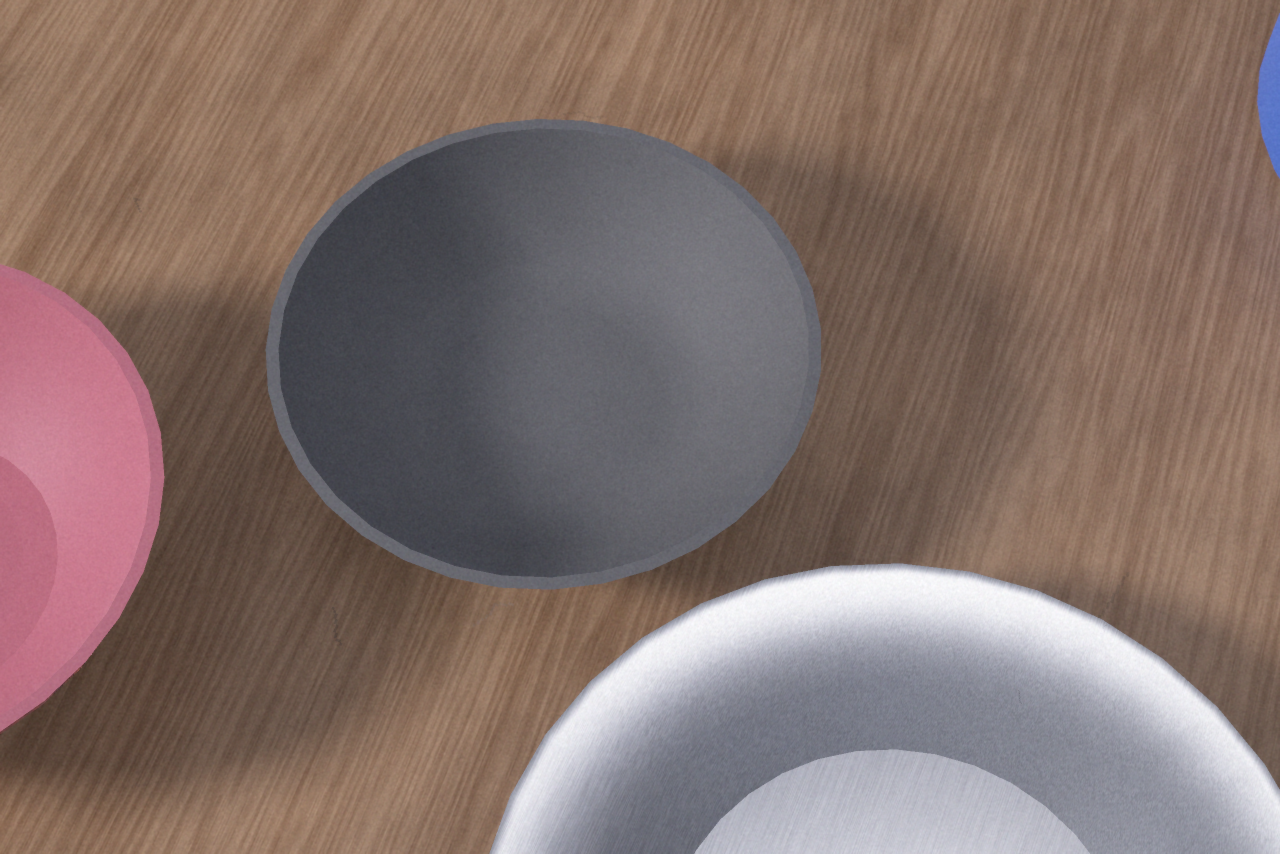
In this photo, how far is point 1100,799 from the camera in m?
0.486

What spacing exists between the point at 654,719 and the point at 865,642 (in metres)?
0.052

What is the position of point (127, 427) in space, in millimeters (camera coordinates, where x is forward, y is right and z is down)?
(507, -118, 0)

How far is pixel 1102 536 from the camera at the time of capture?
1.732 feet

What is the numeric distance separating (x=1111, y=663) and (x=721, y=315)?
0.421 ft

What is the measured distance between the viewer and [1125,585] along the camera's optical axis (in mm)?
521

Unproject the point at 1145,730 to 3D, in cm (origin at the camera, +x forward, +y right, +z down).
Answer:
(48.7, 11.2, 6.7)

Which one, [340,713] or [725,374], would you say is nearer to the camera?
[340,713]

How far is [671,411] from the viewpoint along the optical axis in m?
0.540

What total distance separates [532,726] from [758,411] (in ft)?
0.302

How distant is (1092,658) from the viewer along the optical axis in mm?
493

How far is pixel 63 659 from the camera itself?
48.6cm

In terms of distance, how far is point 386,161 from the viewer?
22.94 inches

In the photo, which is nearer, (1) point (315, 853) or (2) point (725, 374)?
(1) point (315, 853)

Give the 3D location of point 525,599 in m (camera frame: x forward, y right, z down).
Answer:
(0.518, -0.027, 0.041)

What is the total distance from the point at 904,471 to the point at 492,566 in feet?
0.350

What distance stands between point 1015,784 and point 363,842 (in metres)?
0.146

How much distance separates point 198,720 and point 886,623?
0.520 feet

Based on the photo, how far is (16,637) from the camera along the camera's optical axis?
0.508 m

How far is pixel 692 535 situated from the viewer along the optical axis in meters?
0.492

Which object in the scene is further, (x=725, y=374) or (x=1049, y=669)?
(x=725, y=374)
